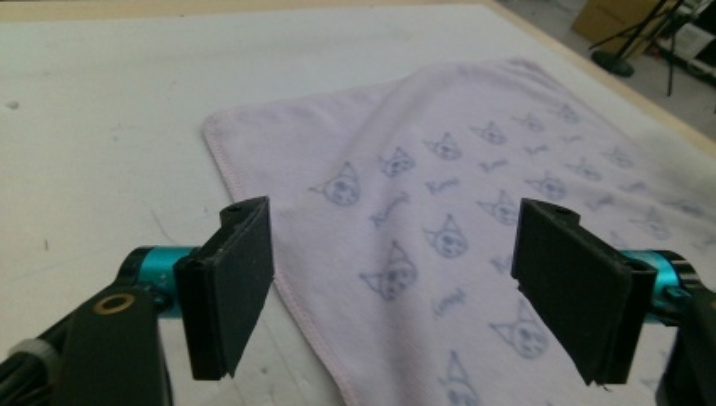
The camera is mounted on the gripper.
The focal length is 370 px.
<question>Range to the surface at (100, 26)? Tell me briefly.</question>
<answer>268 mm.</answer>
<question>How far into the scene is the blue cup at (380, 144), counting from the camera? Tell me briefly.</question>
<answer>I can't see the blue cup here.</answer>
